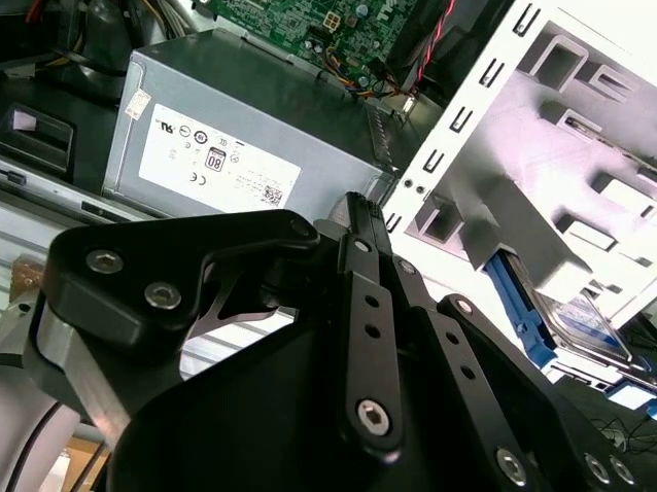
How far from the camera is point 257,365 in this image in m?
0.073

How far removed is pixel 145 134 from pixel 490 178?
292mm

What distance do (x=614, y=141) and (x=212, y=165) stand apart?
1.110 feet

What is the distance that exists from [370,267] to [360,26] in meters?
0.249

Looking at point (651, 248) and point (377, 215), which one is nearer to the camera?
point (377, 215)

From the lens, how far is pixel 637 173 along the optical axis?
359 millimetres

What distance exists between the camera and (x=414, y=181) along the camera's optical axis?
7.72 inches

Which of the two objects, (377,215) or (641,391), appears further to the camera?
(641,391)

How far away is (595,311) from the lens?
0.351 m

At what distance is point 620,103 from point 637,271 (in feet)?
0.637

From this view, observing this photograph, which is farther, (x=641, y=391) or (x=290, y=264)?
(x=641, y=391)

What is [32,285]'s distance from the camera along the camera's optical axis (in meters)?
0.448

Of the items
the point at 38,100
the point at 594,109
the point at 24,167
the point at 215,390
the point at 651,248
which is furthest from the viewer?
the point at 651,248

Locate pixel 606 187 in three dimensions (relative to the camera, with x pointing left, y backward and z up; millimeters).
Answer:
(-245, -357, 52)

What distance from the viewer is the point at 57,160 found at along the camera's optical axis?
212 millimetres

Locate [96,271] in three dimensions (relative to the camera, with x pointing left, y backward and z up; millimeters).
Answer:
(41, -72, -4)

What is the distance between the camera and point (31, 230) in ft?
0.729

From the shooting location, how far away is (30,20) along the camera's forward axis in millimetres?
265

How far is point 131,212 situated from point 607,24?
360 millimetres

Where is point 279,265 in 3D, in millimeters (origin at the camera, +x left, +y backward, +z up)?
(13, -111, -5)

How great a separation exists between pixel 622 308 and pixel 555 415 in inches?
18.23

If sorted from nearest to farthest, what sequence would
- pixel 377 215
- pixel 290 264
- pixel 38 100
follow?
1. pixel 290 264
2. pixel 377 215
3. pixel 38 100

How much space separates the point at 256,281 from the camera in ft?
0.358
